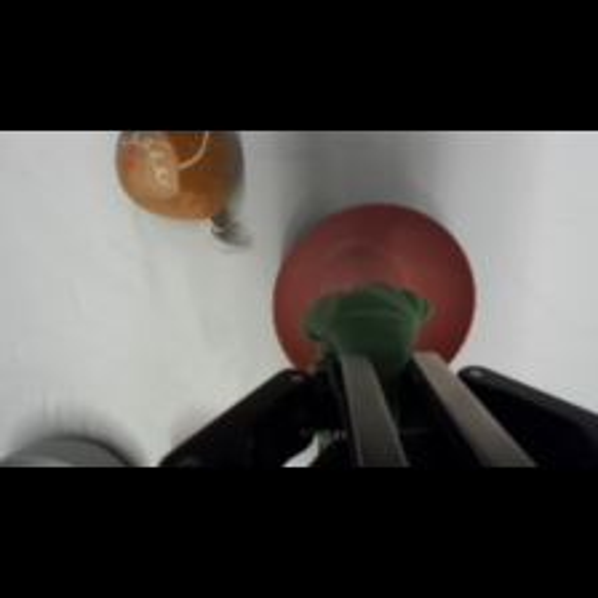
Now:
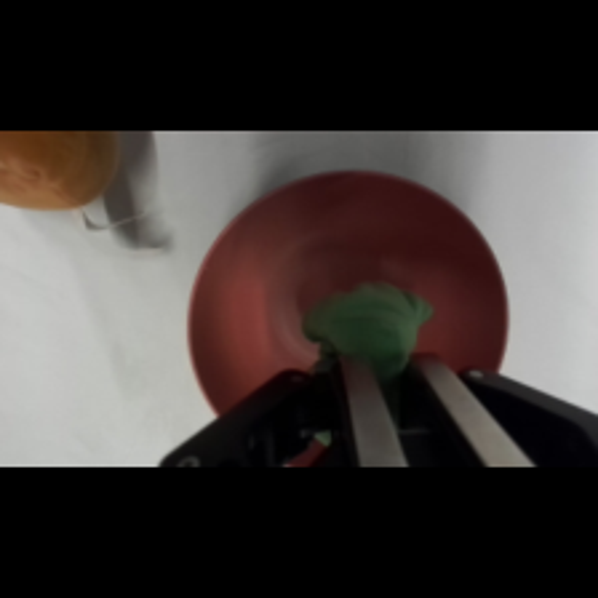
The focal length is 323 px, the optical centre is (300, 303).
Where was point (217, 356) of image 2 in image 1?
[285, 318]
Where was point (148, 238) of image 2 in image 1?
[235, 238]
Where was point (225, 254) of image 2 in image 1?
[298, 251]
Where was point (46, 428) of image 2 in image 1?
[150, 370]
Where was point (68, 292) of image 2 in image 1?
[176, 273]
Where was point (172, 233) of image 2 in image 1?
[251, 236]
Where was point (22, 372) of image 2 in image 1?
[138, 329]
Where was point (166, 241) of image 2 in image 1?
[247, 241]
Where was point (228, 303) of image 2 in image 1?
[293, 283]
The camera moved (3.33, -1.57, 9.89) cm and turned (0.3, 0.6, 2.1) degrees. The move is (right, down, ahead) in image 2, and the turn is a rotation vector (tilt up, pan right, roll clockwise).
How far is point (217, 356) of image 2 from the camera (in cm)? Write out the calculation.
In image 1: (285, 318)
Lens distortion: small
With the camera's turn undone = (285, 318) rotated by (-0.3, -0.6, -2.1) degrees = (282, 320)
Shift in x = 282 - 217 = 65 px
Pixels from centre = 282 - 300 = -18 px
Depth = (focal length * move right - pixels from centre * move ahead) / shift = (323 * 3.33 - (-18) * 9.89) / 65 = (1075.59 - (-178.02)) / 65 = 1253.61 / 65 = 19.3 cm
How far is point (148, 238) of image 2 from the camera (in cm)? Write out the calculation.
In image 1: (235, 238)
Lens distortion: small
With the camera's turn undone = (235, 238) rotated by (-0.3, -0.6, -2.1) degrees = (229, 242)
Shift in x = 229 - 148 = 81 px
Pixels from centre = 229 - 300 = -71 px
Depth = (focal length * move right - pixels from centre * move ahead) / shift = (323 * 3.33 - (-71) * 9.89) / 81 = (1075.59 - (-702.19)) / 81 = 1777.78 / 81 = 21.9 cm
